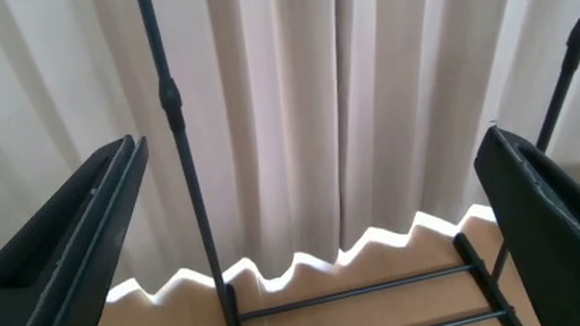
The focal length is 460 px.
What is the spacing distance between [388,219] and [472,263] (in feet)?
0.928

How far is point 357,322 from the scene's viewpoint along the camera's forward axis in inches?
52.32

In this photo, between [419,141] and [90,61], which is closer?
[90,61]

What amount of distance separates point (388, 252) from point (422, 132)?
0.446 meters

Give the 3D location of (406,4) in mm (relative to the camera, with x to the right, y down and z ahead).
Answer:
(249, -341, 1000)

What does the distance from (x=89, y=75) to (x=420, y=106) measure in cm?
78.7

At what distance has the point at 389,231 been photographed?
4.954 feet

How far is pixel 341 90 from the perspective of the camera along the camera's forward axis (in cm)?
107.7

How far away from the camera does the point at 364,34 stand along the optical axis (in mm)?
1017

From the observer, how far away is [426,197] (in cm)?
150.3

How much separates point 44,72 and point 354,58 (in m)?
0.650

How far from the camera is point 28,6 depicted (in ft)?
2.714

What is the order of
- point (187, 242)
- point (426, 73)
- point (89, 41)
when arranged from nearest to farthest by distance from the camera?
point (89, 41) → point (426, 73) → point (187, 242)

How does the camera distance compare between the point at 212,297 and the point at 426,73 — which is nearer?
the point at 426,73

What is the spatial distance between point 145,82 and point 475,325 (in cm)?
109.0

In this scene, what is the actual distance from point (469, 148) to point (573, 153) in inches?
15.65

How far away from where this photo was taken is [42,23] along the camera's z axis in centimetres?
85.3

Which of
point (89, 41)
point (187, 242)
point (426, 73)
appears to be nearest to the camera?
point (89, 41)

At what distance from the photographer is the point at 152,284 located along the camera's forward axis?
4.582ft

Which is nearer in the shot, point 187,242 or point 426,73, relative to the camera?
point 426,73

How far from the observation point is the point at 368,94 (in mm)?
1141

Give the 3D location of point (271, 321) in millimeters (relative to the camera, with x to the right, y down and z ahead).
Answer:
(-56, 465, 1352)

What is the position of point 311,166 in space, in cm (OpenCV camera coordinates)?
(5.4, 0.8, 123.0)
